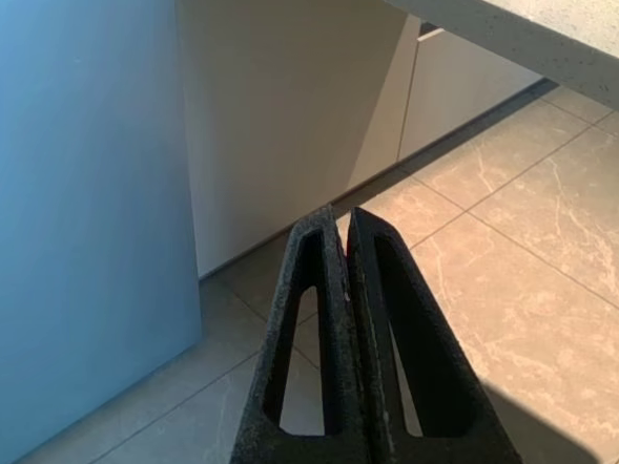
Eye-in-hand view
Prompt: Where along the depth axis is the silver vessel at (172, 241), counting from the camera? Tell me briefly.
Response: This photo doesn't show any silver vessel.

